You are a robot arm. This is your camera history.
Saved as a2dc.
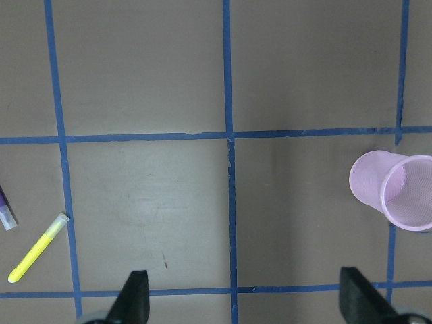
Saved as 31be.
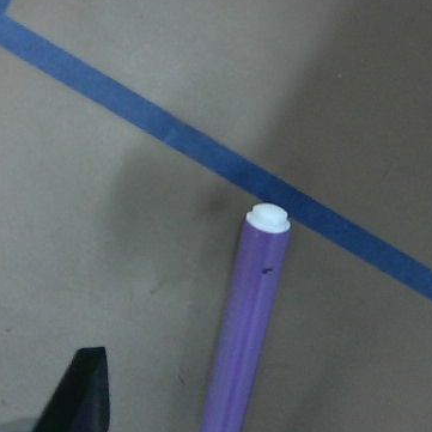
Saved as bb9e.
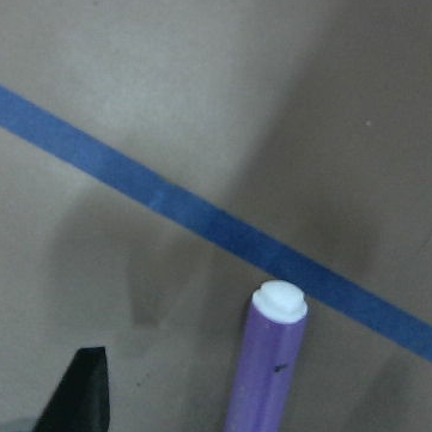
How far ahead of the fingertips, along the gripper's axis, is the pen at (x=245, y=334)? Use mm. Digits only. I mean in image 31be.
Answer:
34
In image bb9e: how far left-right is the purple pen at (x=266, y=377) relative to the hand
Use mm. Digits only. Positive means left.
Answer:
3
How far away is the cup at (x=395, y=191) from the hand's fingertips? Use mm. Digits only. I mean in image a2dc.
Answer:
383
